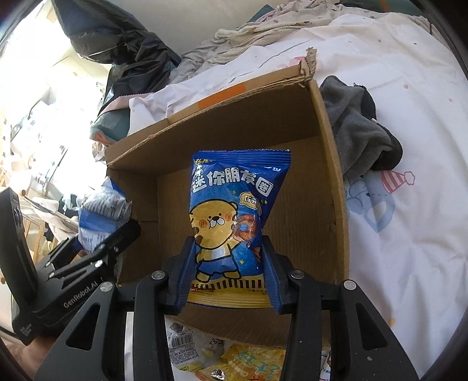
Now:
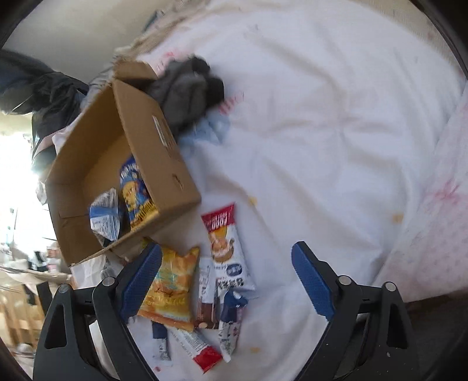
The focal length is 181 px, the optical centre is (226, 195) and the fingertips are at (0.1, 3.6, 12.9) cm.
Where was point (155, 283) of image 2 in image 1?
[254, 373]
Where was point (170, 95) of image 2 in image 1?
[341, 133]
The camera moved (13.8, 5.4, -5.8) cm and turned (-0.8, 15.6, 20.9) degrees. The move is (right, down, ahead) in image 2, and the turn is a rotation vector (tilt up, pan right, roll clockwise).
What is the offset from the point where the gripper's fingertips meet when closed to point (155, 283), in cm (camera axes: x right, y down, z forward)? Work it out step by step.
In image 1: (254, 373)
Lens distortion: too large to triangulate
Estimated depth ≈ 17.8 cm
Right of the camera ≈ -8.1 cm
Down from the camera ≈ 10.1 cm
From the fingertips = (right, down, depth) − fingertips = (-8.1, 10.1, 17.8) − (0.1, 3.6, 12.9) = (-8.2, 6.5, 4.9) cm
Would the fingertips close on that exact spot? no
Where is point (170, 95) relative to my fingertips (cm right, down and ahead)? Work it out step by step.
In image 1: (341, 133)
Lens distortion: too large to triangulate
Estimated depth ≈ 24.9 cm
Right of the camera ≈ -9.0 cm
Down from the camera ≈ -16.0 cm
From the fingertips = (right, down, depth) − fingertips = (-9.0, -16.0, 24.9) − (0.1, 3.6, 12.9) = (-9.1, -19.6, 12.0) cm
Would the fingertips close on that exact spot? no
